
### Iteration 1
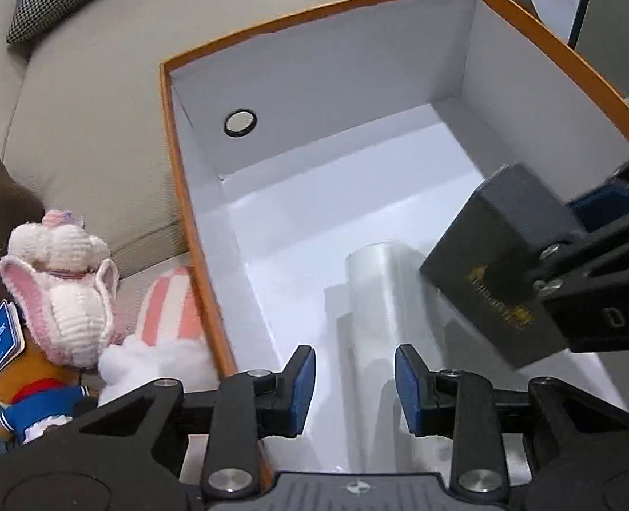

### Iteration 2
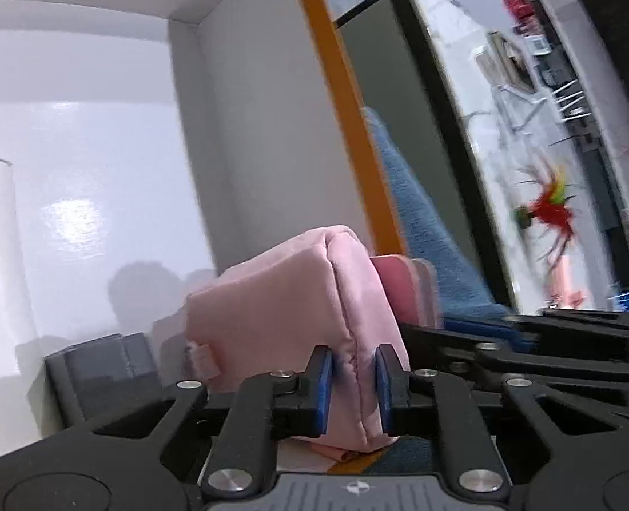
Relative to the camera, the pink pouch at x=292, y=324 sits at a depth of 14.7 cm.
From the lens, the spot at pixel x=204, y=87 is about 26.6 cm away.
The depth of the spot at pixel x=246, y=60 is 24.4 cm.
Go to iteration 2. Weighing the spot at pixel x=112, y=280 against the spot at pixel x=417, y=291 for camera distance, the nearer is the spot at pixel x=417, y=291.
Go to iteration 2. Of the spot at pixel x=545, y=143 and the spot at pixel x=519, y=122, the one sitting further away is the spot at pixel x=545, y=143.
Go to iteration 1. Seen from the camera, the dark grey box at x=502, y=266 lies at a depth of 15.0 cm.
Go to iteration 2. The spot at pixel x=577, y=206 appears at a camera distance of 164.7 cm.
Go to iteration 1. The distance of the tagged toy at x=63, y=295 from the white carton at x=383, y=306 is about 19.6 cm.
